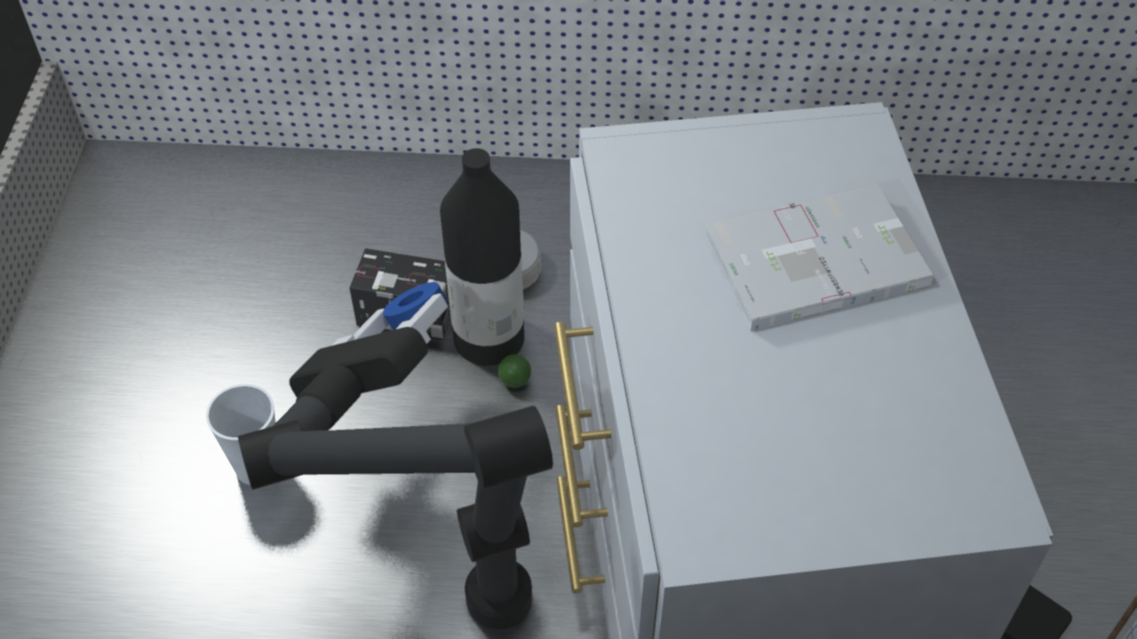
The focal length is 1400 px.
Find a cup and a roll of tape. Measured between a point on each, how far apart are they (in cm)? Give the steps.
Cup: pixel (239, 419), depth ≈ 157.8 cm
Roll of tape: pixel (410, 303), depth ≈ 154.5 cm
Offset in the image plane ≈ 23.7 cm
Depth offset = 157.8 − 154.5 = 3.3 cm
Distance = √(offset in the image plane² + depth offset²) = √(23.7² + 3.3²) = 23.9 cm
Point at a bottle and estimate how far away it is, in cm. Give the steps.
Location: (483, 263)
Opposite edges: (445, 258), (521, 255)
Apparent size = √((521 − 445)² + (258 − 255)²) = 76 px
True size ≈ 8.5 cm
Depth = focal length × true size ÷ apparent size = 1400 × 8.5 ÷ 76 = 156.6 cm
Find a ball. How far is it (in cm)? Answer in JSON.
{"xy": [514, 371], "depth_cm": 164.9}
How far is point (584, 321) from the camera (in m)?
1.401
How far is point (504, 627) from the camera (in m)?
1.474
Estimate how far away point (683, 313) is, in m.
1.215
